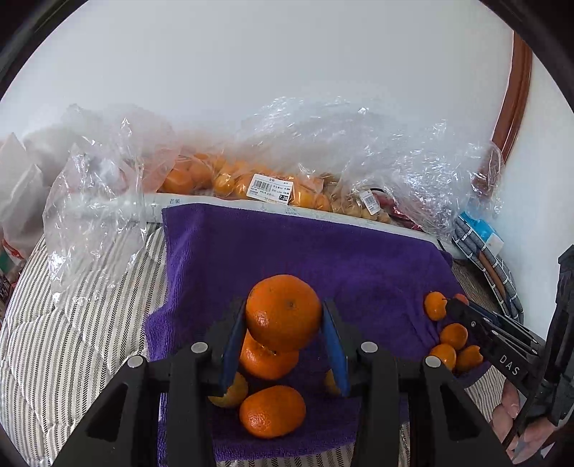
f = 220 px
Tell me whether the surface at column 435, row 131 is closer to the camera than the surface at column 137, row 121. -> No.
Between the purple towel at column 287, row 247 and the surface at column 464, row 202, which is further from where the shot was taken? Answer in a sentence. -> The more distant is the surface at column 464, row 202.
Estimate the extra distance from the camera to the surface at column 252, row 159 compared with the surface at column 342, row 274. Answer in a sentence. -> It's 72 millimetres farther away.
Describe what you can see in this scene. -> A round orange fruit sits between two dark gripper fingers, above a purple surface with more orange and yellowish fruit on it. Behind it are clear plastic bags, some holding orange fruit and carrying white labels. There is a pale ridged surface on the left, and a hand and a black device are at the right edge.
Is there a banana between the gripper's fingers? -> No, the item between the fingers is a round orange fruit.
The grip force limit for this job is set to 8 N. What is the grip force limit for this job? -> 8 N
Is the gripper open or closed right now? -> Partly open, around an orange
